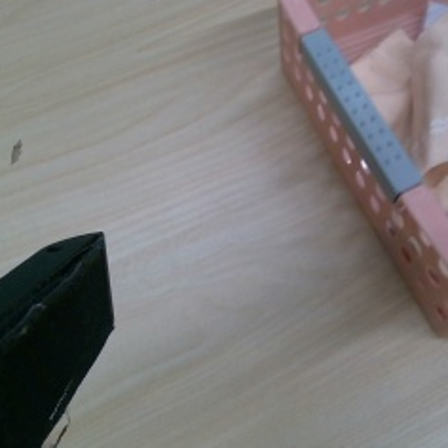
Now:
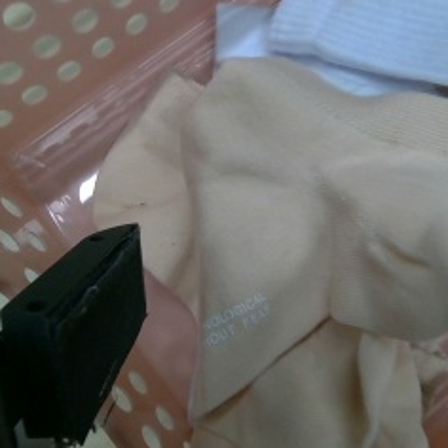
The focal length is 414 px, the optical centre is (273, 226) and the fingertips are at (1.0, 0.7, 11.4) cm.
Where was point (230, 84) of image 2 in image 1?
out of view
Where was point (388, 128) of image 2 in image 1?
out of view
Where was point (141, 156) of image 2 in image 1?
[369, 74]
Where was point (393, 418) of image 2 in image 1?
out of view
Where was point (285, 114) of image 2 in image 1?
out of view
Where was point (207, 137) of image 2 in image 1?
[441, 36]
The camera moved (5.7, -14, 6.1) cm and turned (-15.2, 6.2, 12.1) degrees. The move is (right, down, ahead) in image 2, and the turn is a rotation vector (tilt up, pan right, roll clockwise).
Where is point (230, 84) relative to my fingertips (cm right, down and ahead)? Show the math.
In image 1: out of view, so can't triangulate
Depth ≈ 12.3 cm
Right of the camera = (x − centre x) × depth / focal length = (230 − 273) × 12.3 / 414 = -1.3 cm
Down from the camera = (y − centre y) × depth / focal length = (84 − 226) × 12.3 / 414 = -4.2 cm
From the fingertips = (right, down, depth) − fingertips = (-1.3, -4.2, 12.3) − (1.0, 0.7, 11.4) = (-2.3, -4.9, 0.9) cm
Between the fingers? no
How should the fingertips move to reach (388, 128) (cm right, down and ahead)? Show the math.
In image 1: out of view, so can't triangulate
Depth ≈ 12.3 cm
Right of the camera = (x − centre x) × depth / focal length = (388 − 273) × 12.3 / 414 = 3.4 cm
Down from the camera = (y − centre y) × depth / focal length = (128 − 226) × 12.3 / 414 = -2.9 cm
From the fingertips = (right, down, depth) − fingertips = (3.4, -2.9, 12.3) − (1.0, 0.7, 11.4) = (2.4, -3.6, 0.9) cm
Between the fingers? no
